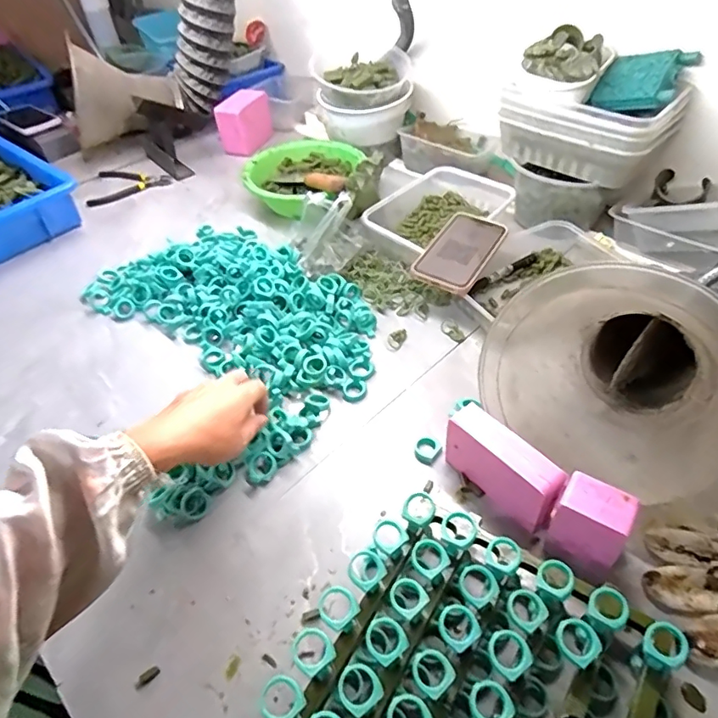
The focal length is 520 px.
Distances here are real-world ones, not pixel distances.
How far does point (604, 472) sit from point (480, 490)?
11.1 centimetres

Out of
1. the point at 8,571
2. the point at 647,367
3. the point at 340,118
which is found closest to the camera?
the point at 8,571

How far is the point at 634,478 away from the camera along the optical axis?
0.460 m

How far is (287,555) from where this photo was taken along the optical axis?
1.539 ft

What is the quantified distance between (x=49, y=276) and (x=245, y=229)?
30.3 centimetres

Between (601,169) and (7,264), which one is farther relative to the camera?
(7,264)

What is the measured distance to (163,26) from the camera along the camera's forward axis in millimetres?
1286

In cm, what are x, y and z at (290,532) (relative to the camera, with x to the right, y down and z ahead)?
(-6.3, 16.0, 48.3)

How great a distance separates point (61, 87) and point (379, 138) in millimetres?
742

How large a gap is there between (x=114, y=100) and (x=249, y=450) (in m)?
0.838

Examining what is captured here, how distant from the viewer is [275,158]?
3.001 ft

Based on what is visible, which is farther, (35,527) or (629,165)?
(629,165)

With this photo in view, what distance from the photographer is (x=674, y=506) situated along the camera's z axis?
417 mm

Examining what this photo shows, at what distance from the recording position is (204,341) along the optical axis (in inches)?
26.14

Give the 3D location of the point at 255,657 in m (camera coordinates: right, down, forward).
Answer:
(-0.082, 0.234, 0.413)

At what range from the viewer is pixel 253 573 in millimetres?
460

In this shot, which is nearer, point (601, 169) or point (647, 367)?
point (647, 367)

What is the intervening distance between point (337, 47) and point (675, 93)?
2.786 ft

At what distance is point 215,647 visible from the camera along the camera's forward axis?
1.372ft

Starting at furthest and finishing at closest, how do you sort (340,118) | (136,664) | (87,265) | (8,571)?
(340,118) > (87,265) > (136,664) > (8,571)

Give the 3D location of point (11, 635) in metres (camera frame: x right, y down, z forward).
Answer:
(-0.211, 0.168, 0.319)

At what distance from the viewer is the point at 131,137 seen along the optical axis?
3.548 feet

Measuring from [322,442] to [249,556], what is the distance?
13.8cm
